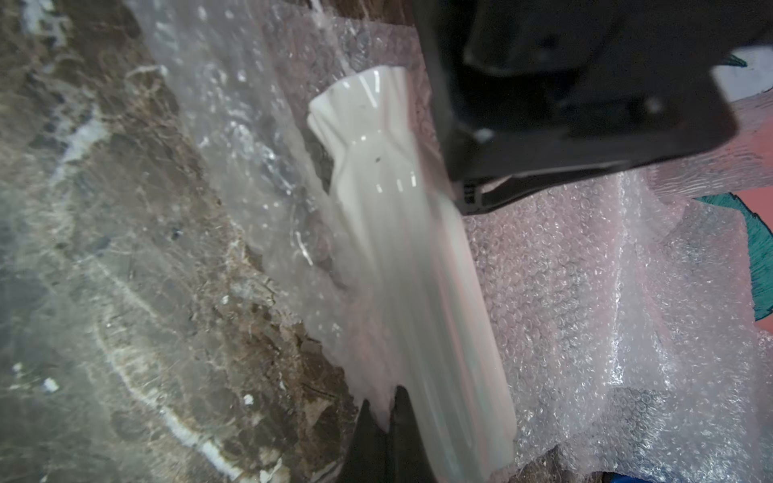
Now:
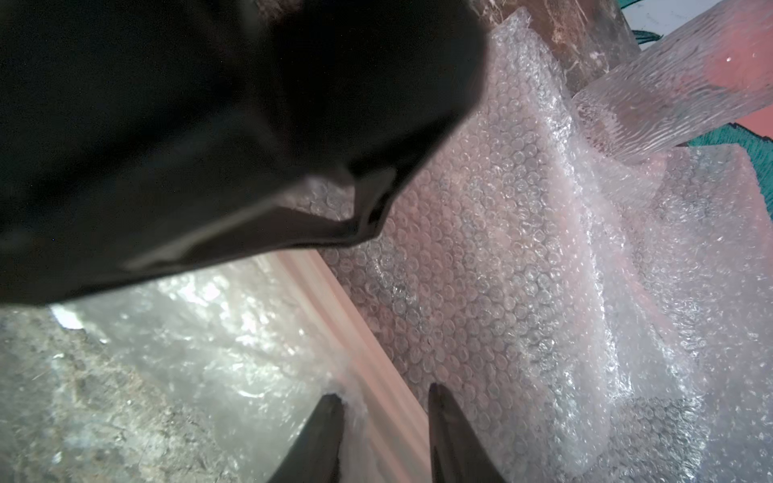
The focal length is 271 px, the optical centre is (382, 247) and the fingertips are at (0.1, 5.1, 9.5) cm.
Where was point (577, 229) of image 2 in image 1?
[617, 242]
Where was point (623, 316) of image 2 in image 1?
[632, 321]
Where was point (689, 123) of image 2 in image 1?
[724, 180]
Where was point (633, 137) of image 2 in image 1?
[675, 179]
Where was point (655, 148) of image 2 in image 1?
[688, 194]
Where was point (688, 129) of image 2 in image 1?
[721, 185]
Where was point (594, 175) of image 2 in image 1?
[641, 202]
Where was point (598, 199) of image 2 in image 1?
[637, 223]
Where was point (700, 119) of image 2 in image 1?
[734, 179]
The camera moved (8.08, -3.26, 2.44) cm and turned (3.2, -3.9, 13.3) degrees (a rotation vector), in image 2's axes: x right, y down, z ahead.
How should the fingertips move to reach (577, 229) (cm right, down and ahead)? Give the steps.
Match in image 1: (617, 242)
Lens distortion: small
Corrected for the turn = (617, 242) rotated by (-3.2, 3.9, -13.3) degrees = (644, 198)
Shift in x = 644 - 577 = 67 px
Pixels from centre = 644 - 382 = 262 px
Depth = (focal length × move right - pixels from centre × move ahead) / shift = (271 × 8.08 - 262 × 2.44) / 67 = (2189.68 - 639.28) / 67 = 1550.4 / 67 = 23.1 cm
Right of the camera ≈ 16.7 cm
Down from the camera ≈ -1.4 cm
From the fingertips = (right, down, depth) - fingertips = (16.7, -1.4, 23.1) - (0.1, 5.1, 9.5) = (16.6, -6.5, 13.6) cm
If I closed now, would that point be between the fingertips? no
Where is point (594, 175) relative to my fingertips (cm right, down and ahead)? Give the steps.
Match in image 1: (641, 202)
Lens distortion: small
Corrected for the turn = (641, 202) rotated by (-3.2, 3.9, -13.3) degrees = (657, 151)
Shift in x = 657 - 594 = 63 px
Pixels from centre = 657 - 382 = 275 px
Depth = (focal length × move right - pixels from centre × move ahead) / shift = (271 × 8.08 - 275 × 2.44) / 63 = (2189.68 - 671) / 63 = 1518.68 / 63 = 24.1 cm
Right of the camera ≈ 18.9 cm
Down from the camera ≈ -5.9 cm
From the fingertips = (right, down, depth) - fingertips = (18.9, -5.9, 24.1) - (0.1, 5.1, 9.5) = (18.8, -11.0, 14.6) cm
If I closed now, would that point be between the fingertips? no
